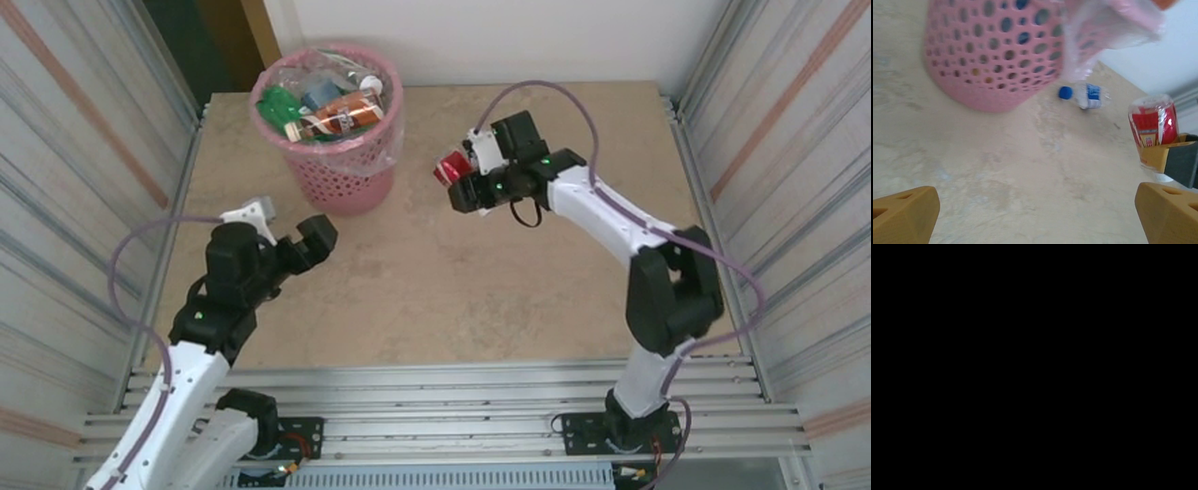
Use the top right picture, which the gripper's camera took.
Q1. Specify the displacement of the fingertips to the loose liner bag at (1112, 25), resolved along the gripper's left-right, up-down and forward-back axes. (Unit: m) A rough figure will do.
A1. 0.06 right, 0.07 up, 0.10 forward

